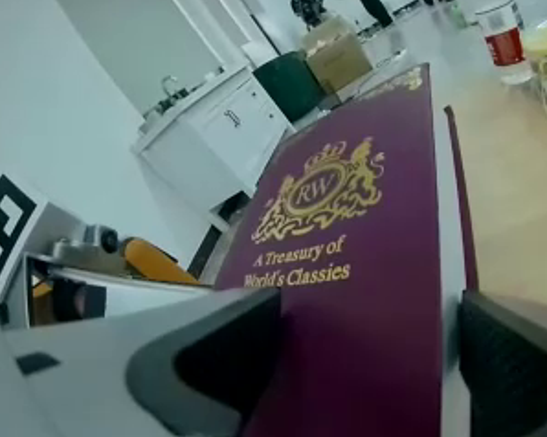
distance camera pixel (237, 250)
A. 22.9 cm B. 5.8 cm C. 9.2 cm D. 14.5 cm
D

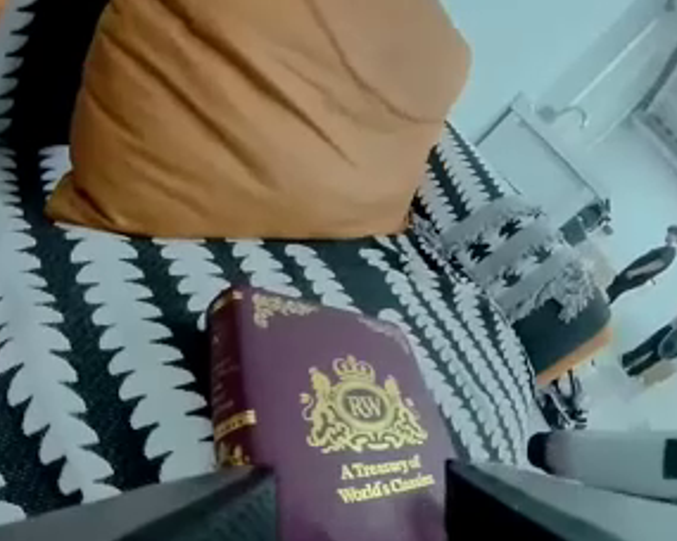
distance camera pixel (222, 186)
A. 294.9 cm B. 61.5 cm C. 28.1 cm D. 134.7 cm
C

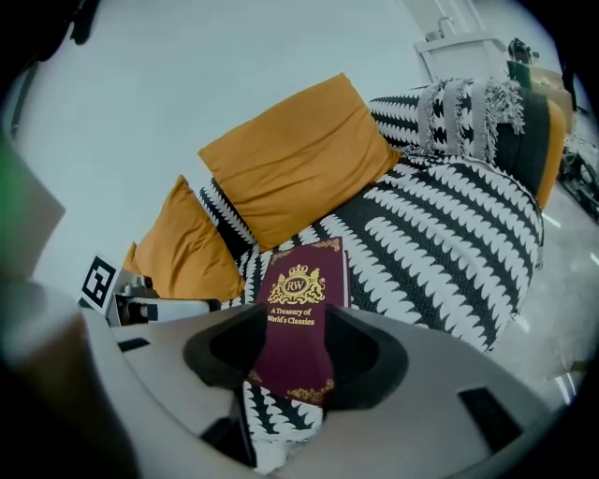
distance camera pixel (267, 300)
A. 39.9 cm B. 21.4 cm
B

